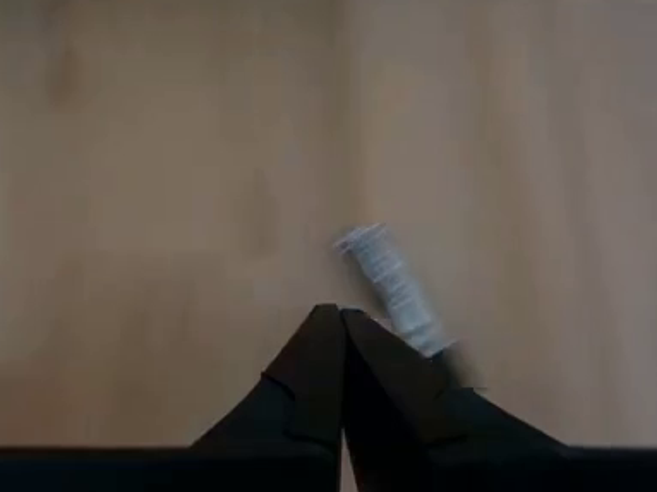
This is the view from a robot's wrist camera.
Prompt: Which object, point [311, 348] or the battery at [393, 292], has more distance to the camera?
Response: The battery at [393, 292] sits farther back.

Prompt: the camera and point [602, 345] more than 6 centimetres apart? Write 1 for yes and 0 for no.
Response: 1

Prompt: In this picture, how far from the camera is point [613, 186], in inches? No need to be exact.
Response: 5 inches or so.

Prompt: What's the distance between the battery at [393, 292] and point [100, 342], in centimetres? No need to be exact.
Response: About 6 centimetres, straight-line.

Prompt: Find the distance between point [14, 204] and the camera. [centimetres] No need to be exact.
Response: About 11 centimetres.

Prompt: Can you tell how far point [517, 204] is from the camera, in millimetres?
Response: Around 128 millimetres.

